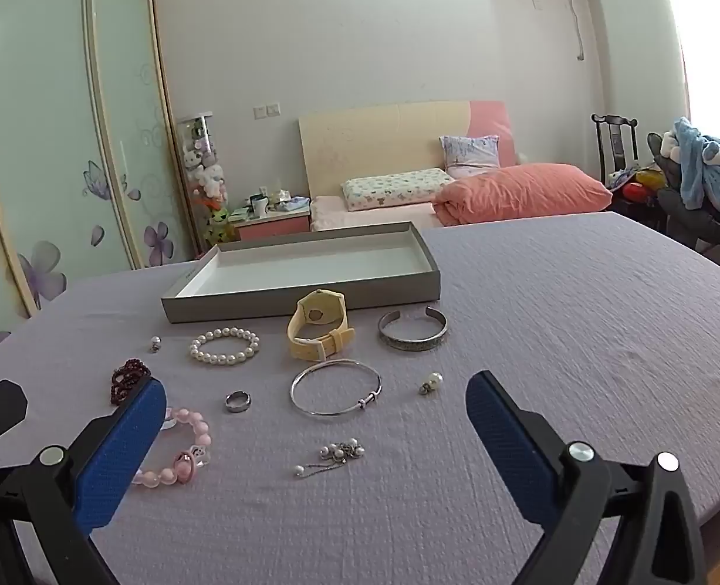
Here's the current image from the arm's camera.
The range from the camera to the point at [378, 463] is 21.2 cm.
The point at [58, 113] and the point at [87, 459] differ in depth, and the closer of them is the point at [87, 459].
From the lens, the point at [534, 176] is about 129.0 cm away.
